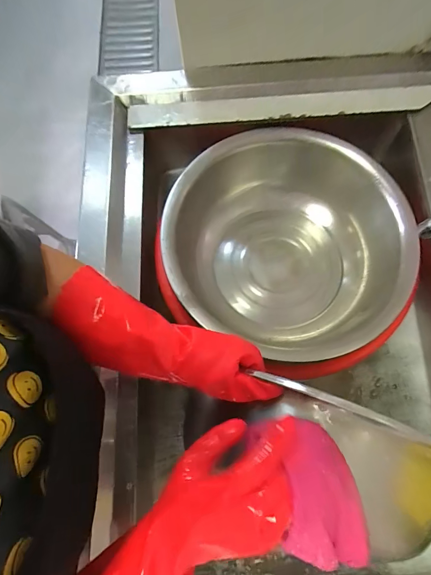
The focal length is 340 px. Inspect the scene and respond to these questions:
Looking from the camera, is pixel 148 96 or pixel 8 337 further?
pixel 148 96

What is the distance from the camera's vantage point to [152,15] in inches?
68.61

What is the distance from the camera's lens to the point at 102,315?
36.1 cm

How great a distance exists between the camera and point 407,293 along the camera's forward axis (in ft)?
1.741

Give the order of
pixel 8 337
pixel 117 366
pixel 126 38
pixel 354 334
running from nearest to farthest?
1. pixel 8 337
2. pixel 117 366
3. pixel 354 334
4. pixel 126 38

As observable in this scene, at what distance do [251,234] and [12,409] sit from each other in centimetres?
60.6

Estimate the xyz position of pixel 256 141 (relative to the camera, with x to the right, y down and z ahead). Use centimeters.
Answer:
(8.0, -27.6, 66.0)

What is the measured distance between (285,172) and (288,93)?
138mm

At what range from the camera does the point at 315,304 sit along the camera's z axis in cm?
68.6

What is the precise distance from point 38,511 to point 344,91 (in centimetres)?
74.8

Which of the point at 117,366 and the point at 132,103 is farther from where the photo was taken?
the point at 132,103

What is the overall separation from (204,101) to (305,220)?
0.301m

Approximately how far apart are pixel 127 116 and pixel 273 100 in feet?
0.899

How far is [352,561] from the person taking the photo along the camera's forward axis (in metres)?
0.330

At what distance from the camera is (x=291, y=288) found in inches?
27.84

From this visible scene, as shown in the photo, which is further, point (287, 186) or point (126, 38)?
point (126, 38)

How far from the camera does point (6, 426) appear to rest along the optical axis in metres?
0.216

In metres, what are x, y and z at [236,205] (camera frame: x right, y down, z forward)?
(0.047, -0.174, 0.733)

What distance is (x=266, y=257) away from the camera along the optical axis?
758mm

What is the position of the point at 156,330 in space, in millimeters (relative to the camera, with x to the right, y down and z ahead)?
(-66, 50, 382)

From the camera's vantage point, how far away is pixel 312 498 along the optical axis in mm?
279

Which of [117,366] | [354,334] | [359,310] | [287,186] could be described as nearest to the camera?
[117,366]

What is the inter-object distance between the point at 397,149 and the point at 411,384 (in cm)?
51.7
